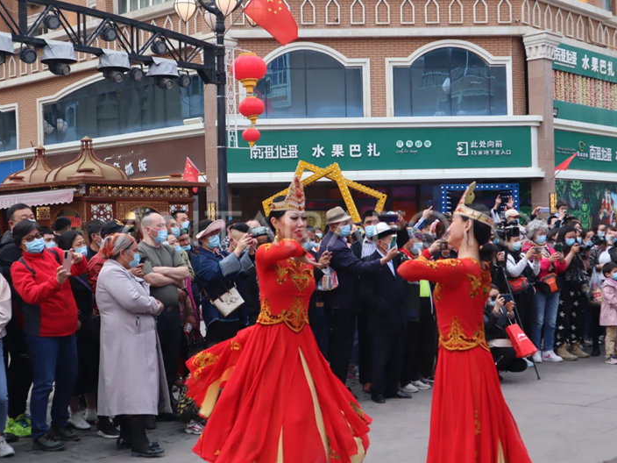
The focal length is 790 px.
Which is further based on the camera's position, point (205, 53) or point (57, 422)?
point (205, 53)

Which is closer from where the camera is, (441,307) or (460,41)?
(441,307)

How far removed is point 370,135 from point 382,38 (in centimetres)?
287

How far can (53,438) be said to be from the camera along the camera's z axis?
6945mm

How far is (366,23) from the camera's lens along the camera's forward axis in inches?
900

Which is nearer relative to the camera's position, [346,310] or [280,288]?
[280,288]

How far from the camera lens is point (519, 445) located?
4.82 m

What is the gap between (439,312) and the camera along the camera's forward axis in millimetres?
5102

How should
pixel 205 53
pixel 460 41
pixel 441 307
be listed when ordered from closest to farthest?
pixel 441 307 → pixel 205 53 → pixel 460 41

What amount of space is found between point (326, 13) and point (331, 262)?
1543 centimetres

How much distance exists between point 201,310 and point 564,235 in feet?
18.5

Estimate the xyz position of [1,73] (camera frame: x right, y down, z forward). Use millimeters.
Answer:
(-11033, -5683, 28697)

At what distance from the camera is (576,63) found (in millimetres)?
25047

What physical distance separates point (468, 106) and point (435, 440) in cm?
1937

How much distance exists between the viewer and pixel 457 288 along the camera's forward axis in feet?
16.3

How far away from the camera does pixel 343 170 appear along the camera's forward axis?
22610mm

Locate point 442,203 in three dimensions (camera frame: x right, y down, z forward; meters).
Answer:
(3.95, -0.82, 23.37)

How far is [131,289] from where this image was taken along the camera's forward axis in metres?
6.59

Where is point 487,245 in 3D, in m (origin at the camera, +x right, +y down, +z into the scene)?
(1.15, 0.09, 5.08)

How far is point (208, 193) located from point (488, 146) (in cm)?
821

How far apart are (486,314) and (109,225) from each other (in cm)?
455

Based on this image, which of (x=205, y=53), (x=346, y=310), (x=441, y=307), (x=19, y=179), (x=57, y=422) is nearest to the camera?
(x=441, y=307)

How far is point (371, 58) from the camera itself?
22845 mm
